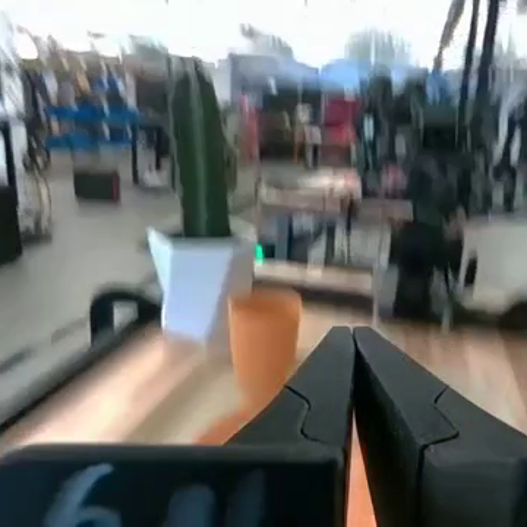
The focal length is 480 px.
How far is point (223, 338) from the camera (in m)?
0.648
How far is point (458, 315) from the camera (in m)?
0.752
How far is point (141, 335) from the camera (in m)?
0.648
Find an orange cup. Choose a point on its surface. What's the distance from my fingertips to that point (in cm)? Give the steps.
Where the fingertips would meet: pixel (356, 350), depth ~ 11.0 cm
Orange cup: pixel (268, 363), depth ~ 50.0 cm
Forward = object depth - fingertip depth = 50.0 - 11.0 = 39.0 cm
Right of the fingertips ~ -5.6 cm
Down from the fingertips ~ 8.2 cm
Straight-line distance = sqrt(forward**2 + right**2 + down**2) = sqrt(39.0**2 + (-5.6)**2 + 8.2**2) = 40.2 cm
